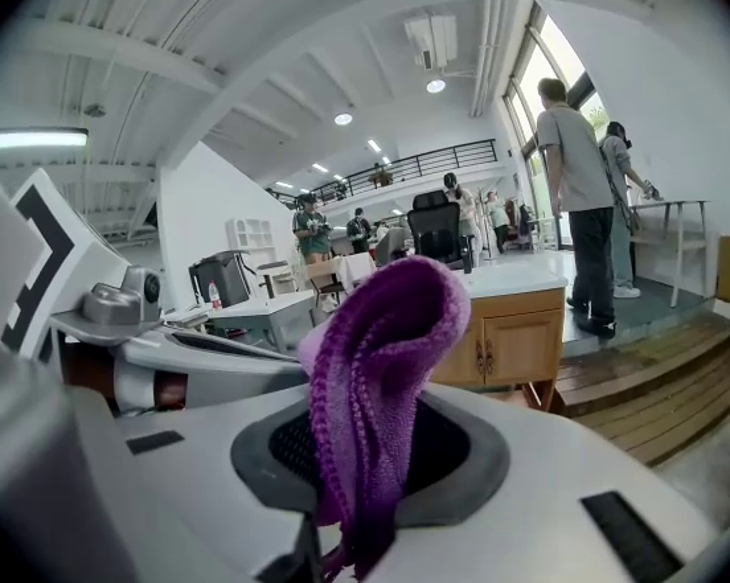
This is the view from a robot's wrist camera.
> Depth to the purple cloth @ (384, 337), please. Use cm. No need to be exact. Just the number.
8
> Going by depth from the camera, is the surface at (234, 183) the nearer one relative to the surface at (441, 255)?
No.
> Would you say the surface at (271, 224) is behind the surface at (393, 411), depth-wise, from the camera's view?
Yes.
